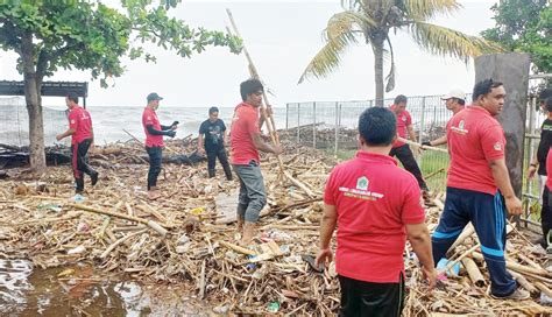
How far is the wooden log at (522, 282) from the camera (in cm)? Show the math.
Edges: (507, 268), (534, 293)
Actual span ~ 34.5 cm
Span in pixels = sqrt((534 - 507)**2 + (293 - 268)**2) = 37 px
Focal length ~ 470 px
Depth = focal length * actual span / span in pixels = 470 * 34.5 / 37 = 438.2 cm
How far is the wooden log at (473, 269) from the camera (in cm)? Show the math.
Edges: (465, 257), (481, 285)
Actual span ~ 32.7 cm
Span in pixels = sqrt((481 - 465)**2 + (285 - 257)**2) = 32 px
Depth = focal length * actual span / span in pixels = 470 * 32.7 / 32 = 480.3 cm
